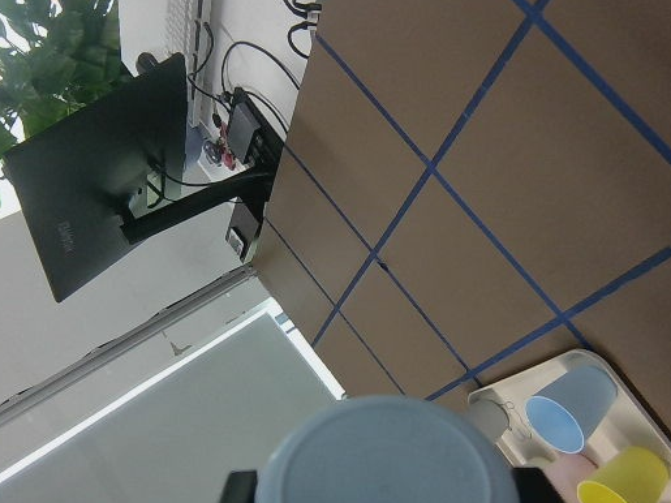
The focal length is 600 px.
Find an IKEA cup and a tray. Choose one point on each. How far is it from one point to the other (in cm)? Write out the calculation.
IKEA cup: at (566, 412), depth ≈ 64.3 cm
Tray: at (627, 425), depth ≈ 70.3 cm
Difference across the image ≈ 9.8 cm
Depth difference = 70.3 − 64.3 = 6.0 cm
Straight-line distance = √(difference across the image² + depth difference²) = √(9.8² + 6.0²) = 11.5 cm
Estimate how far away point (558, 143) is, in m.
0.58
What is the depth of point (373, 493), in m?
0.12
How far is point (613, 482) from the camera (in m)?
0.66
